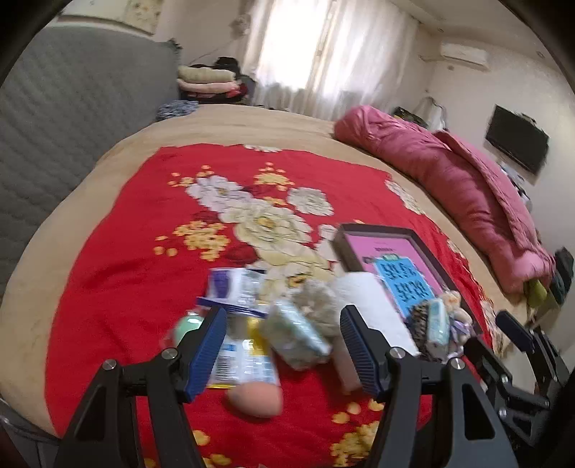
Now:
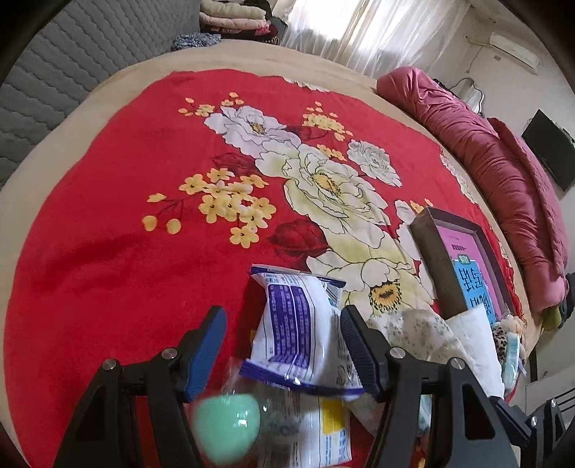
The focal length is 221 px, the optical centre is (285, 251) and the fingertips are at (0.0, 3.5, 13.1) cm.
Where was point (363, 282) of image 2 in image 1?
[282, 275]
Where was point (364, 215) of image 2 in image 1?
[290, 238]
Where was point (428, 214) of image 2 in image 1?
[341, 229]
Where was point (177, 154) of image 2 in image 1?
[169, 214]
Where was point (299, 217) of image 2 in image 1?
[243, 243]
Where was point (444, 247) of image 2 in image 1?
[352, 249]
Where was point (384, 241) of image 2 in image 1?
[303, 251]
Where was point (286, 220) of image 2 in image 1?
[235, 245]
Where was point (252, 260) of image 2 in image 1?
[214, 266]
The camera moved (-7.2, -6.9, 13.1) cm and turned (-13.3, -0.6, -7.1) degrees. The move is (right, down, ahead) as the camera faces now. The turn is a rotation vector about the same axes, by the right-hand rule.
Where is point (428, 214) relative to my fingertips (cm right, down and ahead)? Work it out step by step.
Match in image 1: (341, 229)
Lens distortion: too large to triangulate
Depth by eye ≈ 23.9 cm
Right of the camera ≈ 18.6 cm
Down from the camera ≈ -4.8 cm
Offset = (right, down, depth) - fingertips = (18.6, -4.8, 23.9) - (0.0, 3.5, 13.1) = (18.6, -8.3, 10.8) cm
Between the fingers? no
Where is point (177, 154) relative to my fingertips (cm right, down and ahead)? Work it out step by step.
Match in image 1: (169, 214)
Lens distortion: too large to triangulate
Depth by eye ≈ 21.0 cm
Right of the camera ≈ -12.1 cm
Down from the camera ≈ -10.9 cm
Offset = (right, down, depth) - fingertips = (-12.1, -10.9, 21.0) - (0.0, 3.5, 13.1) = (-12.1, -14.4, 7.9) cm
Between the fingers? no
